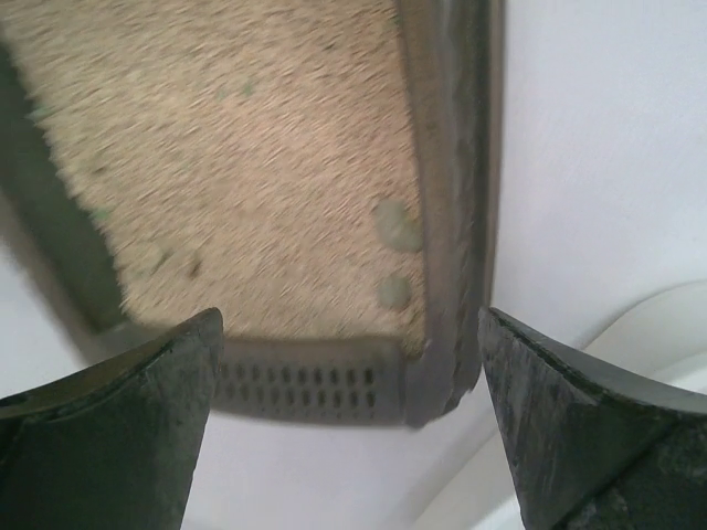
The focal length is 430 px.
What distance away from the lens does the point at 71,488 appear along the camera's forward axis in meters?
0.072

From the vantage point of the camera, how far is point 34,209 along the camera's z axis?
0.253 meters

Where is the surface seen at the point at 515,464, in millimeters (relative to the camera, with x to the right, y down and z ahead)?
(43, 54, 116)

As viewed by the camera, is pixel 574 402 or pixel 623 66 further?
pixel 623 66

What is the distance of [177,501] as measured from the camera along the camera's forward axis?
0.111 meters

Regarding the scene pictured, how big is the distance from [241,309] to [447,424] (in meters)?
0.183

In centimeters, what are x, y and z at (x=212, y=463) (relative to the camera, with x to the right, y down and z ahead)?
(-15.1, 20.7, 44.8)

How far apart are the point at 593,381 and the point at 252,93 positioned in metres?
0.203

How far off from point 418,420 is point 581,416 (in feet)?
0.562

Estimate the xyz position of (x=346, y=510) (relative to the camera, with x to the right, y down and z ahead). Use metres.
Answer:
(-0.011, 0.250, 0.436)

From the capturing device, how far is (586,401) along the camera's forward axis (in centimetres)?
7.9

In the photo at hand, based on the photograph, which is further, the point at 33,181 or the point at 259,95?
the point at 33,181

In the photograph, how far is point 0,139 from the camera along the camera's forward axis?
22.6 centimetres

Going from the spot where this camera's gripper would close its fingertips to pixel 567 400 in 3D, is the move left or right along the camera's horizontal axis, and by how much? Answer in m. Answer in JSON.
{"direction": "right", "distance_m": 0.045}

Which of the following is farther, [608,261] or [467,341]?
[608,261]

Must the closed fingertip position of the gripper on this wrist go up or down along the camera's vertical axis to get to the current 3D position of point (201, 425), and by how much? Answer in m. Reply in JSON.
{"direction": "down", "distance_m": 0.030}

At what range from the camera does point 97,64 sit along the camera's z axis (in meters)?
0.223

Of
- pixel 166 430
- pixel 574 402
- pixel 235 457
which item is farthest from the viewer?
pixel 235 457

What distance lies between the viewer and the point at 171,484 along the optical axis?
0.108 metres

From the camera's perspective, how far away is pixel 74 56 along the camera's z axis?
0.223 meters

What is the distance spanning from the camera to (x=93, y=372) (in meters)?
0.093

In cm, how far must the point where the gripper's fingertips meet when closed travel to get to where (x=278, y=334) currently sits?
16.3

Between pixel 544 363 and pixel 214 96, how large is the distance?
0.204m

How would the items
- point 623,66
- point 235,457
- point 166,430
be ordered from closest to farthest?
point 166,430, point 623,66, point 235,457

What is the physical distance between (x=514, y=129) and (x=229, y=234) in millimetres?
174

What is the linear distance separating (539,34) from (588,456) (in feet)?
0.622

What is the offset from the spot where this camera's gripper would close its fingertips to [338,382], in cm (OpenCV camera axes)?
(-0.8, 4.7, 9.3)
